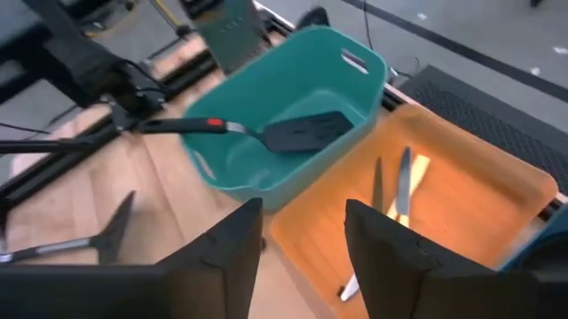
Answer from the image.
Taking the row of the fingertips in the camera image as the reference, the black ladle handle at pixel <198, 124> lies above it.
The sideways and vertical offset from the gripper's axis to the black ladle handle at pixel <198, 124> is 129 mm to the left and 38 mm down.
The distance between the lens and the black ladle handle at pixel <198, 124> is 405 mm.
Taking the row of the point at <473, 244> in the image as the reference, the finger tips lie above it.
